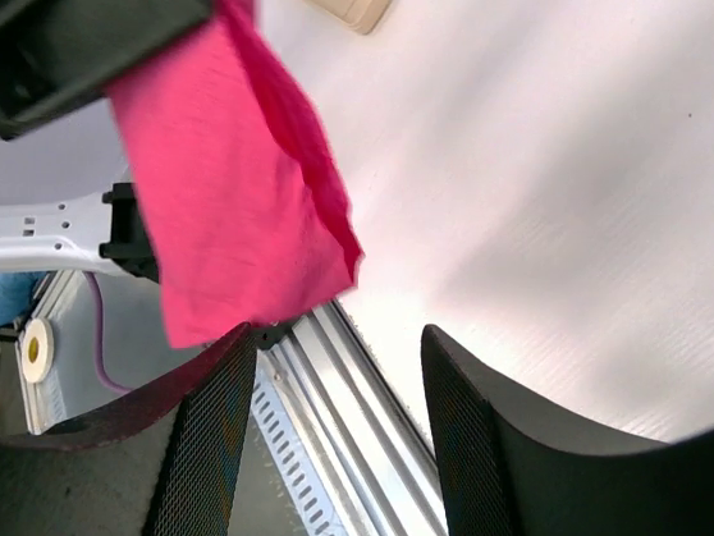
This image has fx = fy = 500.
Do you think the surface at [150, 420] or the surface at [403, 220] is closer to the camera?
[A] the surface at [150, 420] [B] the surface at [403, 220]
A
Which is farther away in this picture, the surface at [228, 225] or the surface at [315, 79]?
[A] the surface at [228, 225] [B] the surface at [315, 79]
B
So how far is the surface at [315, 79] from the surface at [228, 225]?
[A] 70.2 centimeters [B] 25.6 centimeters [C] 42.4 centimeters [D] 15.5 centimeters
C
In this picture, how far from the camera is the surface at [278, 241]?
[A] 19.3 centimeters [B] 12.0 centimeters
B
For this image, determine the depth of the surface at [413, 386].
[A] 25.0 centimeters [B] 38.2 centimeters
B
